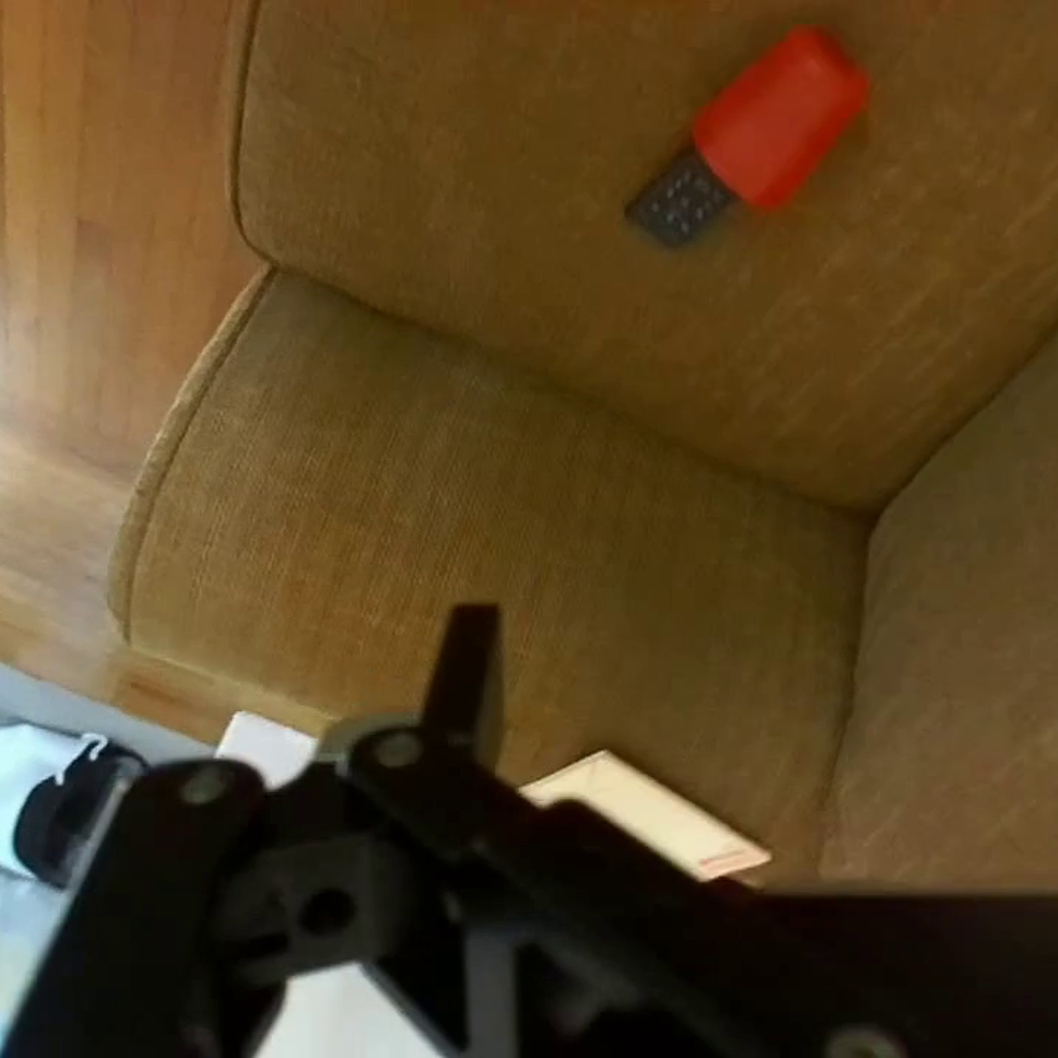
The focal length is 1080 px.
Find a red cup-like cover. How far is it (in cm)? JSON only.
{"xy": [781, 119], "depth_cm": 62.1}
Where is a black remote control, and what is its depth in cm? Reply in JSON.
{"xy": [682, 197], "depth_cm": 70.9}
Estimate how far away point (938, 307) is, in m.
0.76
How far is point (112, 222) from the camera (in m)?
1.56
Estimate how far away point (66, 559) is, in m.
2.34
